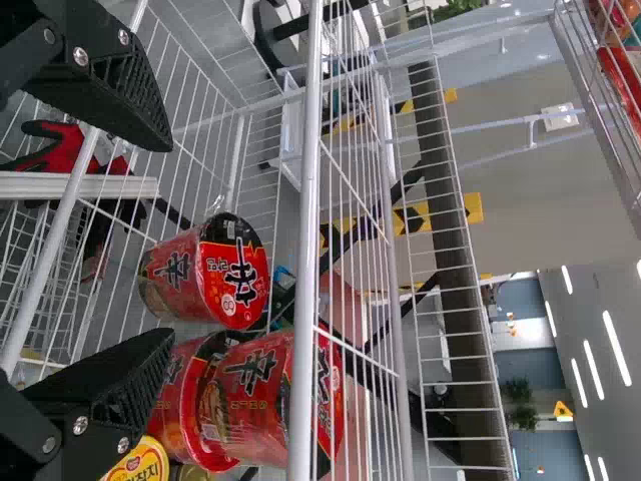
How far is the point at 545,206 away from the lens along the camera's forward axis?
1566 mm

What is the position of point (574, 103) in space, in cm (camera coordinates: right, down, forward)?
(102.8, -55.6, 161.2)

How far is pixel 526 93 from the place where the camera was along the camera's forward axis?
1.728 metres

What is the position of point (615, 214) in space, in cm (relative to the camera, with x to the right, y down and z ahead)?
(118.8, -9.5, 160.0)

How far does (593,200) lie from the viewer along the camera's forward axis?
5.008 ft

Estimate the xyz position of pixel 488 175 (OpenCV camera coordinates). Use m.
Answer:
(0.670, -0.257, 1.616)

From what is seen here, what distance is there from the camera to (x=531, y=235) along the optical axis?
1753 mm

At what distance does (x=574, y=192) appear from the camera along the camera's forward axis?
148.5 cm

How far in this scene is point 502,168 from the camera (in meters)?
1.600

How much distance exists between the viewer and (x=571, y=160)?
150.1 centimetres

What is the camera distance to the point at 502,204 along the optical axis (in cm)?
155.2

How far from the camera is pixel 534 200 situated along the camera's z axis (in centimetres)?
152.5
